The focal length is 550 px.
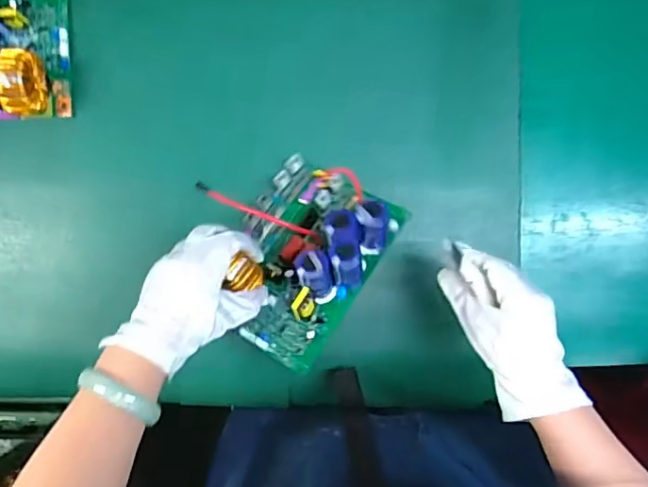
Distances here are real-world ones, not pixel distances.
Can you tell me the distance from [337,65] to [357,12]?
0.188ft

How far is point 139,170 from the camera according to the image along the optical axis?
2.024 feet

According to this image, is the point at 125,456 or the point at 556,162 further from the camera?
the point at 556,162

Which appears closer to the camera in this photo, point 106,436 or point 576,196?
point 106,436

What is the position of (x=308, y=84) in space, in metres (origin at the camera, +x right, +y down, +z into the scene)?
(-0.017, -0.173, 0.605)

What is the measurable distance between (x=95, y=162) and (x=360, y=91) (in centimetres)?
30.4

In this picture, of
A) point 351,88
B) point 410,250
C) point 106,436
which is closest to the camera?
point 106,436

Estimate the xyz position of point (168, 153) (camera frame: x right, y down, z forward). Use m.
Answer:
(-0.176, -0.102, 0.619)

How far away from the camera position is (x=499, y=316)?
0.463 m

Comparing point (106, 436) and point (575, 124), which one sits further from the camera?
point (575, 124)

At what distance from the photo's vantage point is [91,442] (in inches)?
15.40

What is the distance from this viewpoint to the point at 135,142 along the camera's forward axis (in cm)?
61.4

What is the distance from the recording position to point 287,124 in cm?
61.1

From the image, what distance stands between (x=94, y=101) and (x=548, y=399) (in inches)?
21.21

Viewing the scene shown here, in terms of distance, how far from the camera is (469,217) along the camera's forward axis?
0.617 metres

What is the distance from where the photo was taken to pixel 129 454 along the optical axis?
1.347ft

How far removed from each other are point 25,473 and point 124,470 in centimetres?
6.7

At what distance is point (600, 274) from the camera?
0.625m

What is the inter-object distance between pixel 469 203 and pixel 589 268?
0.487 ft

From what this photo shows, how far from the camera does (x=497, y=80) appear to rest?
2.003 ft

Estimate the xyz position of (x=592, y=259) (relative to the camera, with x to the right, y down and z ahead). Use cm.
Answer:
(29.2, 1.7, 62.4)

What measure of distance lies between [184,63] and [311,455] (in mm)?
432

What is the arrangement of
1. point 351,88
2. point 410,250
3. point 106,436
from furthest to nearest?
point 410,250
point 351,88
point 106,436
